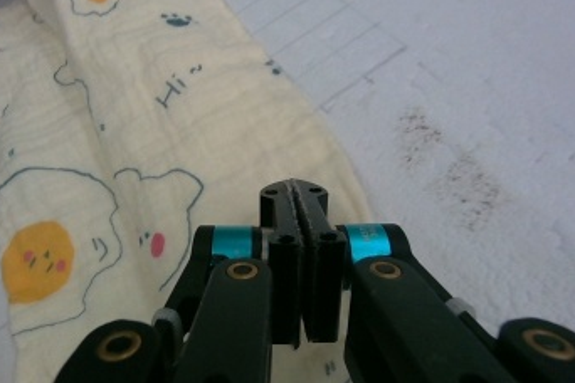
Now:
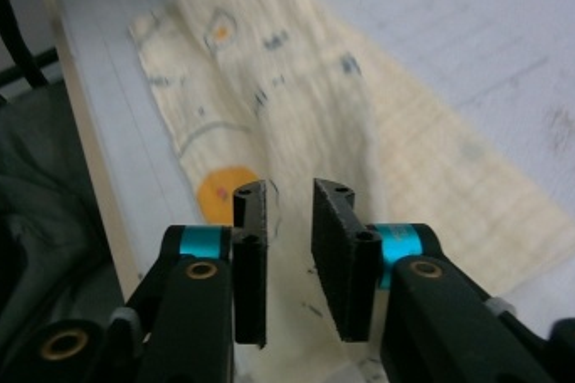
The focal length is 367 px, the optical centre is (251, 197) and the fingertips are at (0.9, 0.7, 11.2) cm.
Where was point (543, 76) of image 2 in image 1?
[400, 70]
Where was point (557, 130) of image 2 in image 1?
[411, 139]
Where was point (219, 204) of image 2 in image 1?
[25, 272]
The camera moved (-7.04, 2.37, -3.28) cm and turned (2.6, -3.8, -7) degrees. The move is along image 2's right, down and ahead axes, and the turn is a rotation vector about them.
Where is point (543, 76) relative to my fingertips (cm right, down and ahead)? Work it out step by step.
In image 1: (400, 70)
Lens distortion: small
With the camera's turn undone = (400, 70) rotated by (-2.6, 3.8, 7) degrees = (441, 106)
Parallax in x = 441 - 543 = -102 px
Pixels from centre = 441 - 251 = 190 px
Depth = (focal length * move right - pixels from centre * move ahead) / parallax = (367 * (-7.04) - 190 * (-3.28)) / (-102) = (-2583.68 - (-623.2)) / (-102) = -1960.48 / (-102) = 19.2 cm
Right of the camera ~ 15.5 cm
Down from the camera ~ -6.4 cm
From the fingertips = (right, down, depth) - fingertips = (15.5, -6.4, 19.2) - (0.9, 0.7, 11.2) = (14.6, -7.1, 8.0) cm
Is that point where the fingertips would close? no
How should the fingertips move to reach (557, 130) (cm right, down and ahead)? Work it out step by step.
In image 1: (411, 139)
Lens distortion: small
With the camera's turn undone = (411, 139) rotated by (-2.6, 3.8, 7) degrees = (445, 176)
Parallax in x = 445 - 557 = -112 px
Pixels from centre = 445 - 251 = 194 px
Depth = (focal length * move right - pixels from centre * move ahead) / parallax = (367 * (-7.04) - 194 * (-3.28)) / (-112) = (-2583.68 - (-636.32)) / (-112) = -1947.36 / (-112) = 17.4 cm
Right of the camera ~ 14.7 cm
Down from the camera ~ -3.2 cm
From the fingertips = (right, down, depth) - fingertips = (14.7, -3.2, 17.4) - (0.9, 0.7, 11.2) = (13.8, -3.9, 6.2) cm
Is that point where the fingertips would close? no
